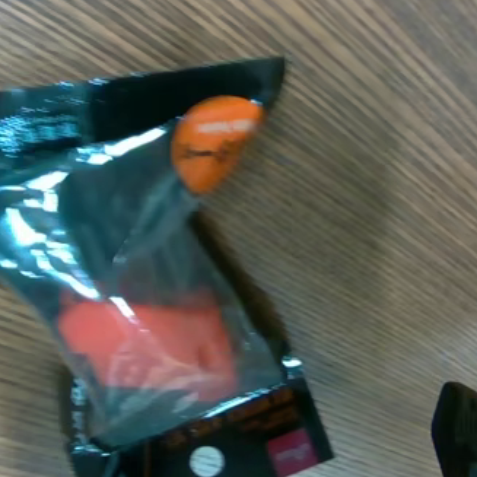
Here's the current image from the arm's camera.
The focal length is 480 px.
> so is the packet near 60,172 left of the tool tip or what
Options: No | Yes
Yes
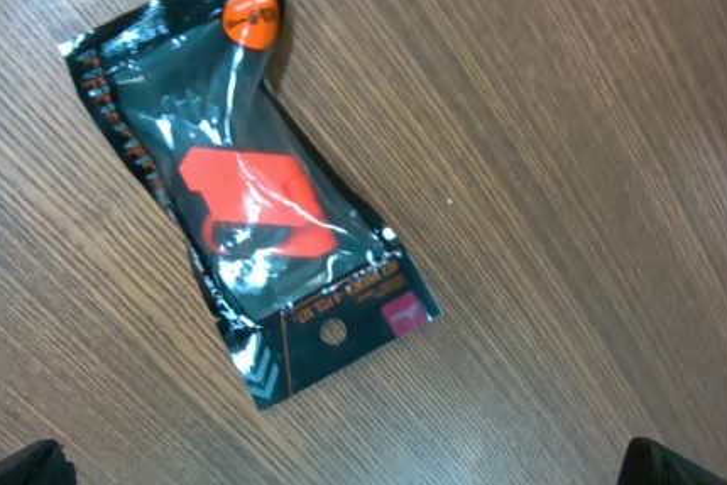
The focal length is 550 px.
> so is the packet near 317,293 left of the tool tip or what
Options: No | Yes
Yes
